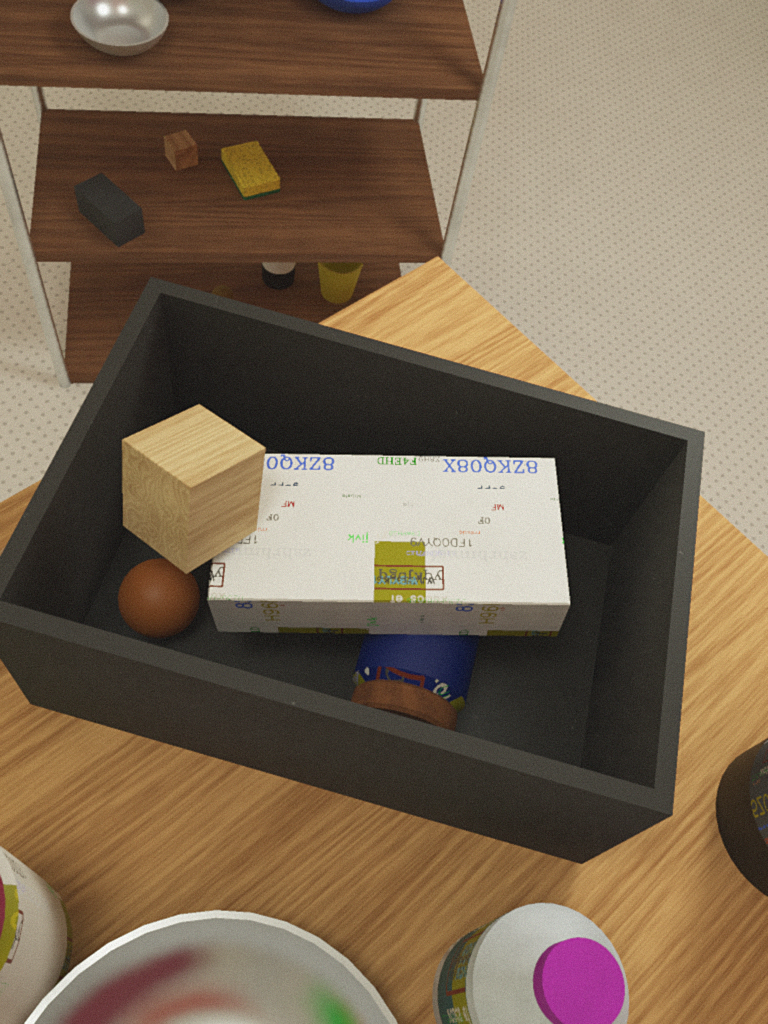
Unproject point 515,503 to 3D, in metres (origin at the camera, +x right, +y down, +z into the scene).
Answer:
(0.066, -0.004, 0.458)

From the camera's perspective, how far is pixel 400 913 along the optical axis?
0.454 meters

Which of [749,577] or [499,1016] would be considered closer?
[499,1016]

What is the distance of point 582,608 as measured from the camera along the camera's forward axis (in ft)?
1.796

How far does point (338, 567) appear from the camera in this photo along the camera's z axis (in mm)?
438

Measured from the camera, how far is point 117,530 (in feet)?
1.701

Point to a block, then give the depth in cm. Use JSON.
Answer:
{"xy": [191, 486], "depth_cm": 38.6}

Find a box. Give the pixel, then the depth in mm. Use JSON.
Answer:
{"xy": [398, 548], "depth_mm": 444}

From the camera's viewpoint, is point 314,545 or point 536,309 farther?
point 536,309

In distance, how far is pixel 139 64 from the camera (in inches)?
42.95

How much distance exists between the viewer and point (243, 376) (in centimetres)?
52.0

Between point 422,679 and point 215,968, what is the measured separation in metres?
0.162

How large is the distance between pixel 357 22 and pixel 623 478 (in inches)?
36.46

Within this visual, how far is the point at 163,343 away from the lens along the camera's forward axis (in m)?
0.506

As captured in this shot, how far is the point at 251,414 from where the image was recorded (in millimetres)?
549

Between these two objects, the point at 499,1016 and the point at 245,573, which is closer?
the point at 499,1016

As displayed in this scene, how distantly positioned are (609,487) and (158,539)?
254 millimetres

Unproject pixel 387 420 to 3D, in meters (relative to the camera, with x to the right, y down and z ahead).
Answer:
(0.002, -0.052, 0.521)

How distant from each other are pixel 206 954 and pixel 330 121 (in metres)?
1.380
